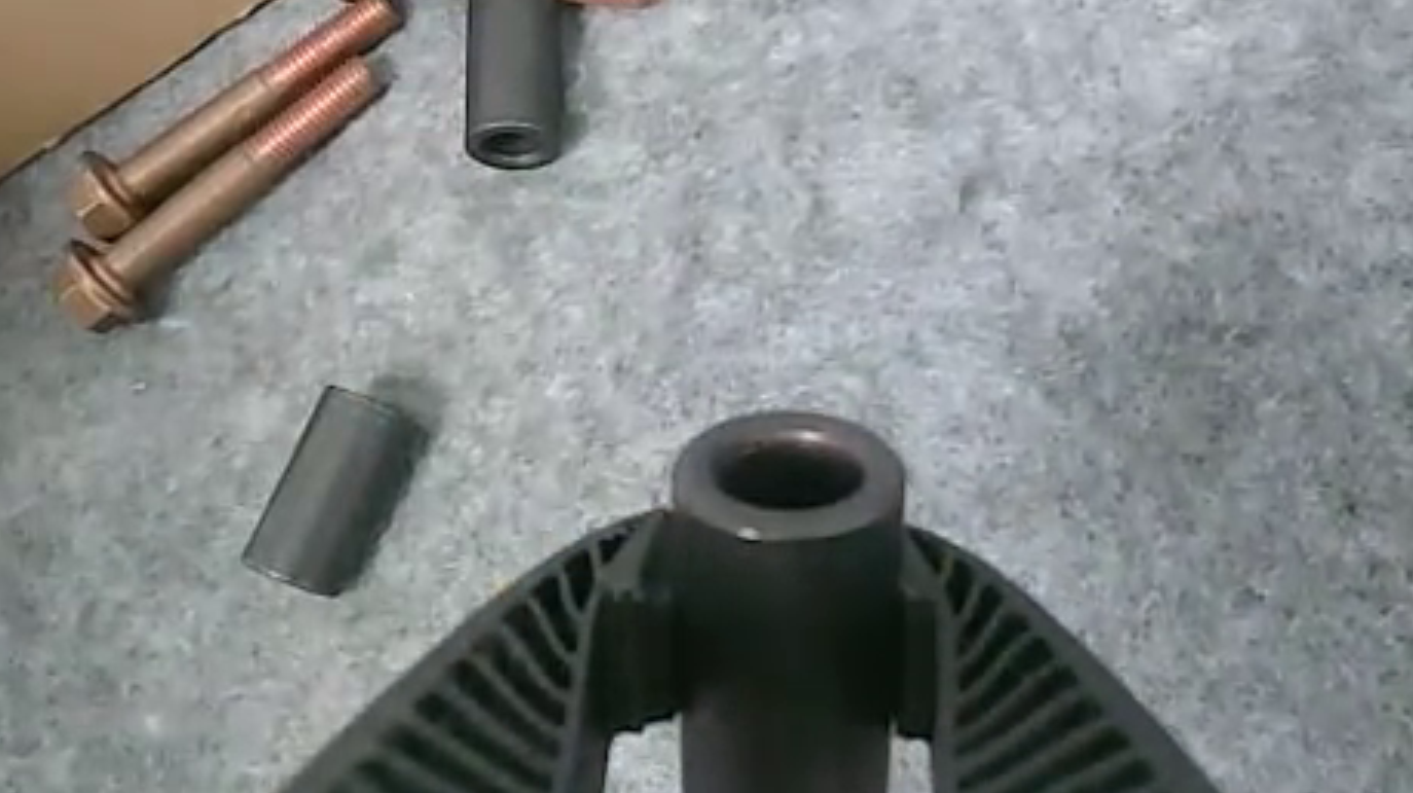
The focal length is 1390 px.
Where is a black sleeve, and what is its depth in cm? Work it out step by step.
Position in the image: (782, 671)
Edges: (596, 644), (908, 644)
Size in pixels = 908 − 596 = 312 px
Actual size ≈ 2.7 cm
Depth = focal length × actual size ÷ size in pixels = 1390 × 2.7 ÷ 312 = 12.0 cm
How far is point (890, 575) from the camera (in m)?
0.12
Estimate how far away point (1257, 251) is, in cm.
22.6
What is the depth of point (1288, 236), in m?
0.23
